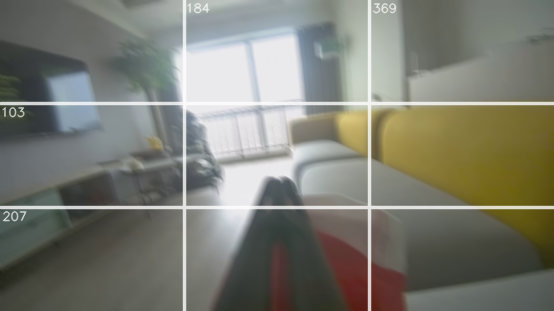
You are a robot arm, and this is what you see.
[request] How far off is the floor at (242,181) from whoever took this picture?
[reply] about 2.70 metres
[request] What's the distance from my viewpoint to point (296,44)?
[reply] about 3.54 metres
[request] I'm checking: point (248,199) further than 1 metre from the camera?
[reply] yes
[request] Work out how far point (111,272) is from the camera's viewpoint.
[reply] about 1.21 metres
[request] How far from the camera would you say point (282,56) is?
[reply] about 3.65 metres
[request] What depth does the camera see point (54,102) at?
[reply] about 1.75 metres
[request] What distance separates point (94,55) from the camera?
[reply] about 2.31 metres
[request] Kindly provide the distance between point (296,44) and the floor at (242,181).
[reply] about 2.52 metres
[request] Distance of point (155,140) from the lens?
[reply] about 2.72 metres
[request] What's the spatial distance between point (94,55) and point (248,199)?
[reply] about 2.42 metres
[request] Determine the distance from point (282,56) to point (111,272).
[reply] about 3.67 metres
